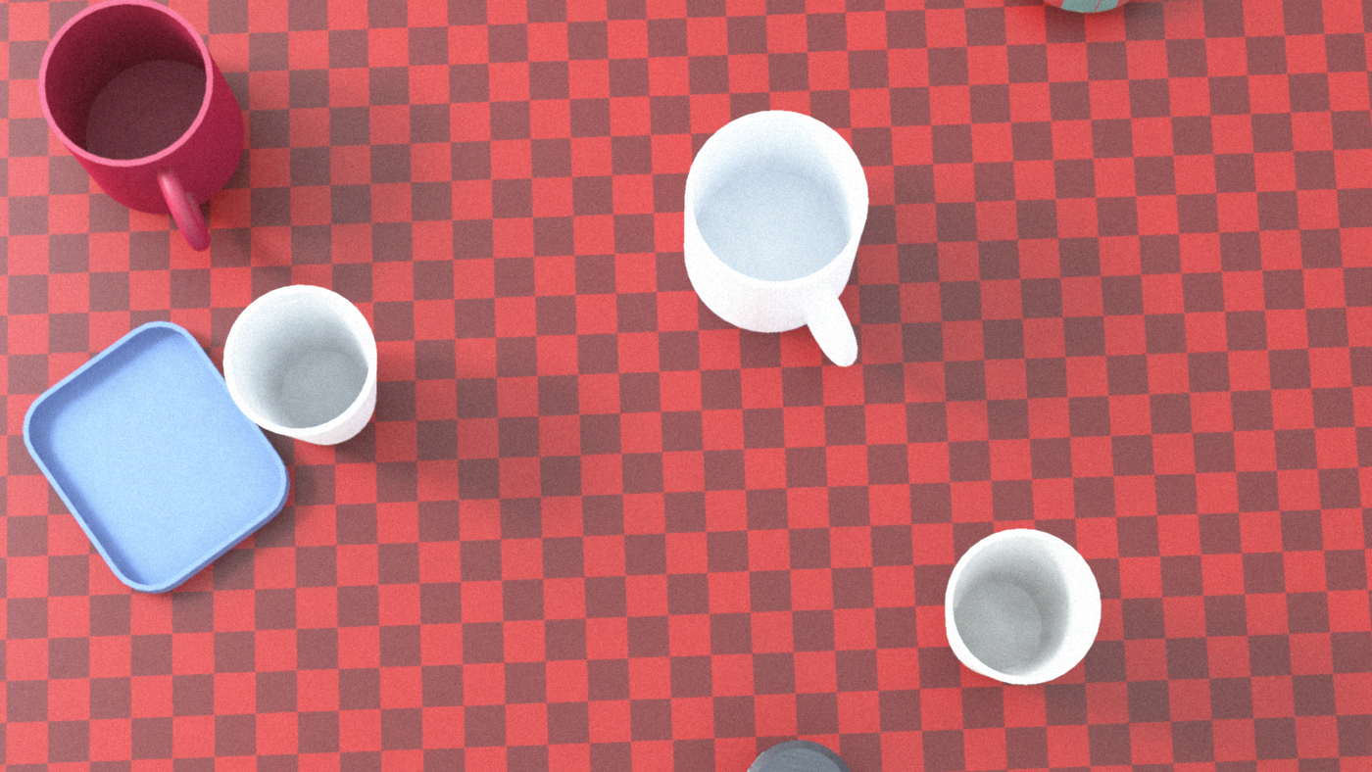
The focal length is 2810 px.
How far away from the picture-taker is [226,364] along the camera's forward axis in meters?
1.34

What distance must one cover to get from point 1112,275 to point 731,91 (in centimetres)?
22.1

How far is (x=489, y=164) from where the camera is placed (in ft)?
4.81

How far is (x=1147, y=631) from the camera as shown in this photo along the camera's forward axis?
142.5 cm

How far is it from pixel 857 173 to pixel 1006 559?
0.20 meters

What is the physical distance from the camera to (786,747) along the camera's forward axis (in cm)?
128.3

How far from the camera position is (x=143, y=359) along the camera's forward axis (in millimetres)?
1444

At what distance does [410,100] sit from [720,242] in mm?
180

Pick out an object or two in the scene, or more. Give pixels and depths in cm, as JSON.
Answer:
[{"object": "cup", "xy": [303, 364], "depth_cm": 144.2}, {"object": "tray", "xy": [156, 458], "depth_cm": 143.5}]

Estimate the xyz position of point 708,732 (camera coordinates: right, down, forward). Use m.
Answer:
(0.011, 0.175, 1.416)

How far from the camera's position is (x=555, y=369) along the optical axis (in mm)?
1447

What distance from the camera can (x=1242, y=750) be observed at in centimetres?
141.5

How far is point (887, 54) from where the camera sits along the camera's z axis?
1476mm

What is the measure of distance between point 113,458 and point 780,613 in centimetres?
35.0

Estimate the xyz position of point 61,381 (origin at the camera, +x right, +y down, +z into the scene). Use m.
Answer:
(-0.319, -0.002, 1.430)

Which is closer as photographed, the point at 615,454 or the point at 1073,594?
the point at 1073,594

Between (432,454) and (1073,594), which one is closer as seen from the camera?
(1073,594)
